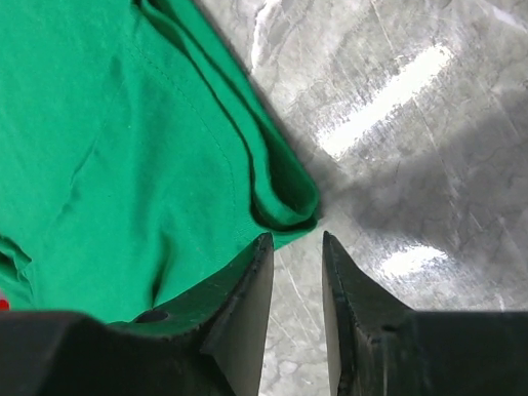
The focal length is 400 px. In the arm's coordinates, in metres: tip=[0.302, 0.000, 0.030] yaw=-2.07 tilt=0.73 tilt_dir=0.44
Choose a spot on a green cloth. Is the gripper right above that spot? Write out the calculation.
Green cloth: at (132, 159)
Where the gripper would land: (326, 221)
Error right in the image ~ -0.111 m
Error up in the image ~ 0.007 m
Image right, in the arm's axes = (cos(yaw), sin(yaw)) = (cos(-2.07), sin(-2.07)) = (-0.479, -0.878)
Image up, in the arm's axes = (-sin(yaw), cos(yaw)) = (0.878, -0.479)
Move = error right * image right + error up * image up = -0.111 * (-0.479, -0.878) + 0.007 * (0.878, -0.479) = (0.059, 0.094) m
New position = tip + move = (0.302, 0.000) + (0.059, 0.094) = (0.361, 0.094) m
Length of the move = sqrt(0.059**2 + 0.094**2) = 0.111 m
Lined up (within 0.02 m)? 0.111 >= 0.02, so no
